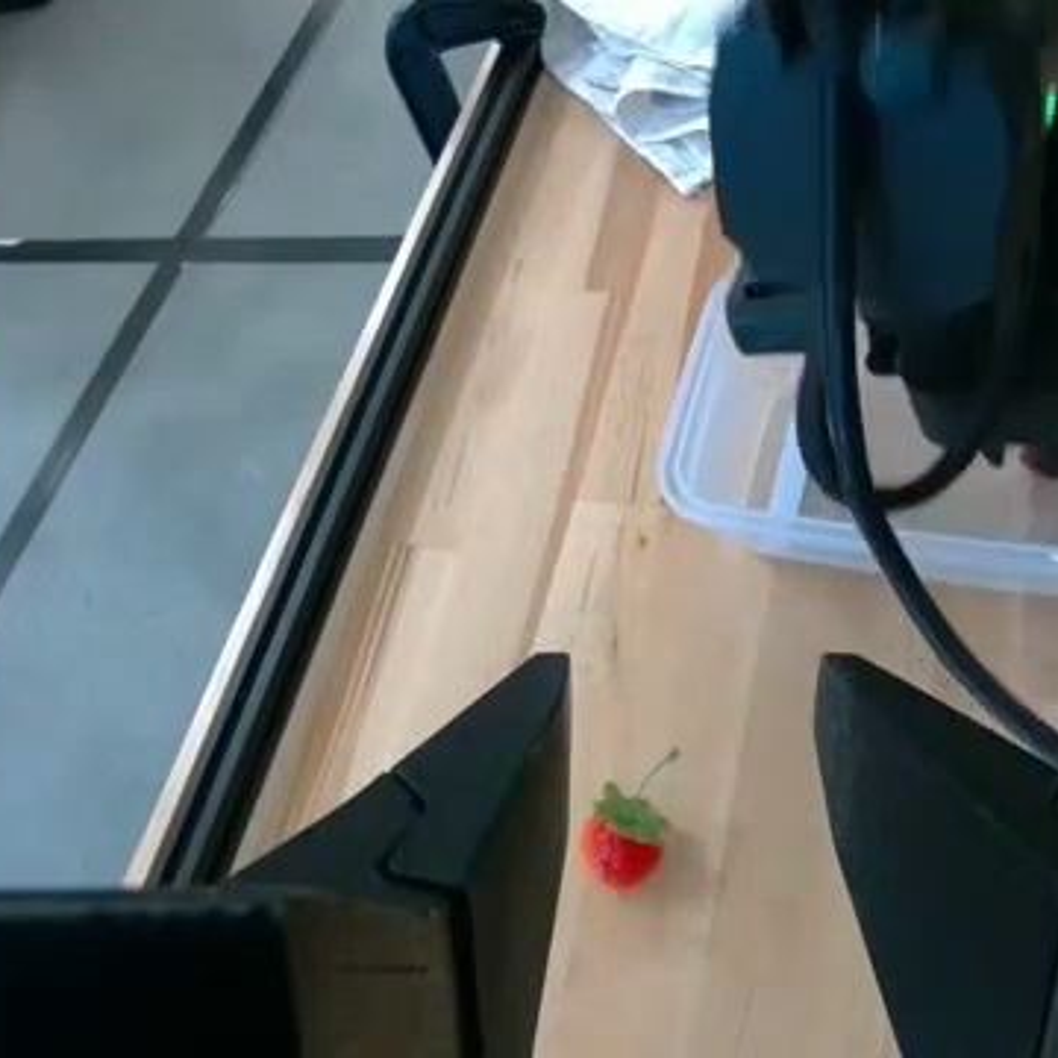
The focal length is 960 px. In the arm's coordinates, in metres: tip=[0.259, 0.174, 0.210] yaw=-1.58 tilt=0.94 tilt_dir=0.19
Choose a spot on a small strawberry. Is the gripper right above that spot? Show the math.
Small strawberry: pixel (627, 824)
Going straight down, the gripper lands at: (849, 973)
Offset right in the picture ≈ -0.067 m
Offset up in the picture ≈ 0.047 m
Picture right, in the arm's axes = (cos(yaw), sin(yaw)) = (cos(-1.58), sin(-1.58)) = (-0.009, -1.000)
Picture up, in the arm's axes = (-sin(yaw), cos(yaw)) = (1.000, -0.009)
Move = offset right × picture right + offset up × picture up = -0.067 × (-0.009, -1.000) + 0.047 × (1.000, -0.009) = (0.048, 0.067) m
Target = tip + move = (0.259, 0.174) + (0.048, 0.067) = (0.307, 0.241) m
Length of the move = √(0.048² + 0.067²) = 0.082 m
Lined up (within 0.02 m)? 0.082 ≥ 0.02, so no
